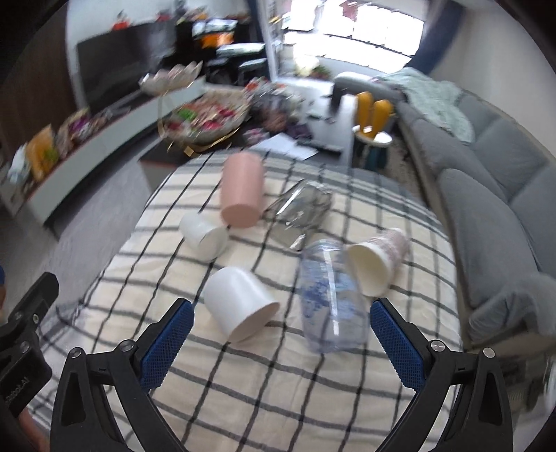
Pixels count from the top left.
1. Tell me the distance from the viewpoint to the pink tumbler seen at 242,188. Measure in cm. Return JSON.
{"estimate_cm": 29.3}
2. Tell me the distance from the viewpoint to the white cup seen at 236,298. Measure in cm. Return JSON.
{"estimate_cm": 19.6}
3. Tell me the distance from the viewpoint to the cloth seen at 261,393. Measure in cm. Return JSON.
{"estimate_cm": 19.1}
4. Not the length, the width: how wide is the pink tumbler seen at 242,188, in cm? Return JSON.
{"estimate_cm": 6.4}
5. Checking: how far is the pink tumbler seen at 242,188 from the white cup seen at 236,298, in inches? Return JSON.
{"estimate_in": 6.3}
